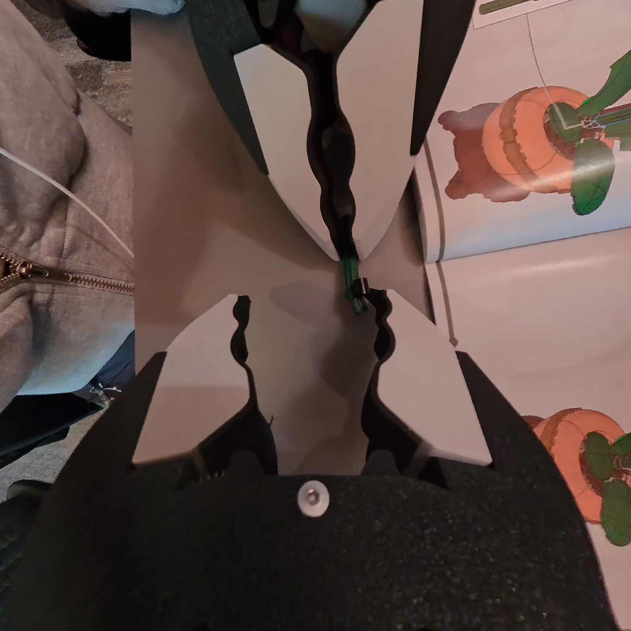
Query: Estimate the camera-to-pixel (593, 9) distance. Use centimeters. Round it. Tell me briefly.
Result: The depth is 13 centimeters.
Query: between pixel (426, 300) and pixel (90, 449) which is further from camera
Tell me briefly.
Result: Pixel (426, 300) is farther.
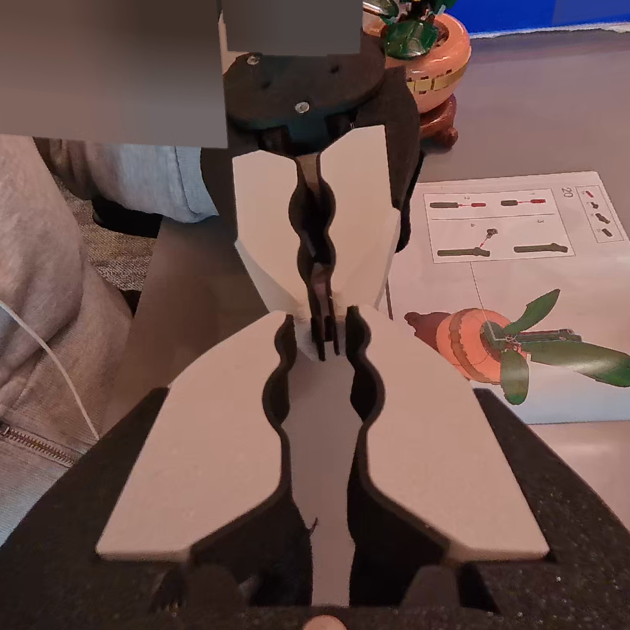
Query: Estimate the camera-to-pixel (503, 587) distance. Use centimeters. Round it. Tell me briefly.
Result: The depth is 5 centimeters.
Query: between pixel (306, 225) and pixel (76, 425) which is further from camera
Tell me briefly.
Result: Pixel (76, 425) is farther.
